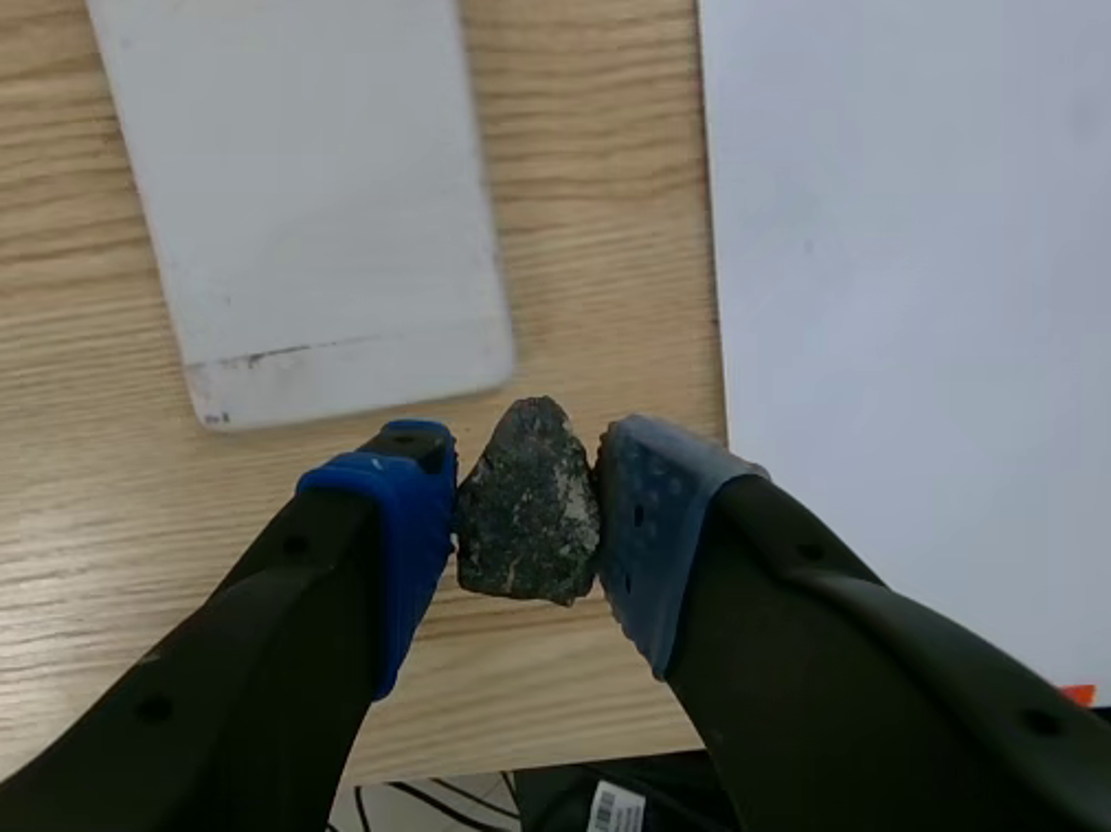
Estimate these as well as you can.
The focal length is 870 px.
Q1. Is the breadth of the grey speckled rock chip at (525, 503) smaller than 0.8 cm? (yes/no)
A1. No

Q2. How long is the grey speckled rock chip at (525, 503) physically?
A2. ~3.1 cm

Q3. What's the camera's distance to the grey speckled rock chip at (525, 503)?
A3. ~12.7 cm

